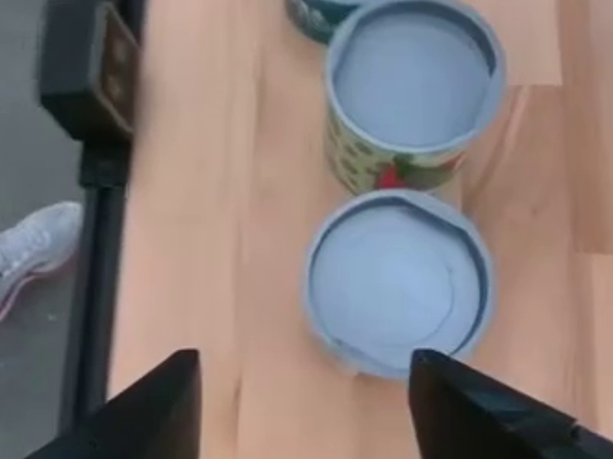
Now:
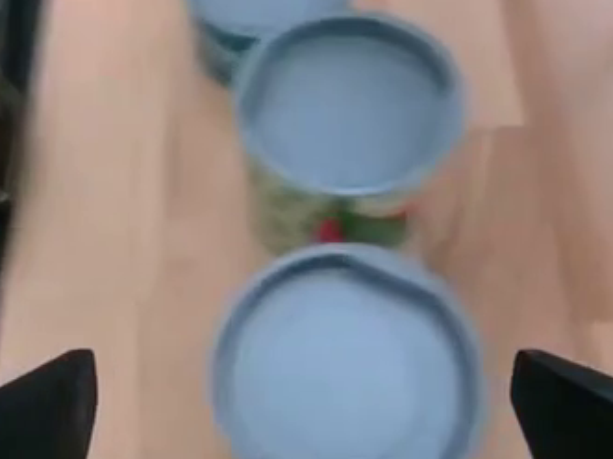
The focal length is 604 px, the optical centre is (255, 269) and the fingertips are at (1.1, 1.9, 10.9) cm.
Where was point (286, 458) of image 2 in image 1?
[352, 337]
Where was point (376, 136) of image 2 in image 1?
[433, 103]
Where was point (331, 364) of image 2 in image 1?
[387, 275]
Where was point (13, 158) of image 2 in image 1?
[135, 95]
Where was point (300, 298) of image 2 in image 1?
[369, 227]
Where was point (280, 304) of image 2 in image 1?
[354, 230]
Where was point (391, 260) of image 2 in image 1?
[436, 204]
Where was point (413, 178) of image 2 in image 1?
[458, 141]
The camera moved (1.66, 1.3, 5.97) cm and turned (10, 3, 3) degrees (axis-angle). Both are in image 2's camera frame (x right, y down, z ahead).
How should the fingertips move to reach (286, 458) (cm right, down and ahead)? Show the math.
Same point in image 1: (352, 337)
Lens distortion: small
Without the rotation = (352, 337) rotated by (-10, -3, -3) degrees = (329, 442)
Disparity in x = 329 - 286 = 43 px
Pixels from centre = 329 - 255 = 74 px
Depth = (focal length * move right - pixels from centre * move ahead) / disparity = (604 * 1.66 - 74 * 5.97) / 43 = (1002.64 - 441.78) / 43 = 560.86 / 43 = 13.0 cm
Right of the camera = (x - centre x) * depth / focal length = (286 - 255) * 13.0 / 604 = 0.7 cm
Down from the camera = (y - centre y) * depth / focal length = (458 - 269) * 13.0 / 604 = 4.1 cm
Offset = (right, down, depth) - fingertips = (0.7, 4.1, 13.0) - (1.1, 1.9, 10.9) = (-0.4, 2.2, 2.1) cm
If I closed now, would that point be between the fingertips? no
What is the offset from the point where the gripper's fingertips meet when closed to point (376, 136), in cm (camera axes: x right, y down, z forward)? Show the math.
Same point in image 1: (433, 103)
Lens distortion: small
Without the rotation = (433, 103) rotated by (-10, -3, -3) degrees = (388, 206)
Disparity in y = 206 - 136 = 70 px
Pixels from centre = 206 - 269 = -63 px
Depth = (focal length * move down - pixels from centre * move ahead) / disparity = (604 * 1.3 - (-63) * 5.97) / 70 = (785.2 - (-376.11)) / 70 = 1161.31 / 70 = 16.6 cm
Right of the camera = (x - centre x) * depth / focal length = (376 - 255) * 16.6 / 604 = 3.3 cm
Down from the camera = (y - centre y) * depth / focal length = (136 - 269) * 16.6 / 604 = -3.7 cm
Offset = (right, down, depth) - fingertips = (3.3, -3.7, 16.6) - (1.1, 1.9, 10.9) = (2.2, -5.6, 5.7) cm
If I closed now, would that point be between the fingertips? no
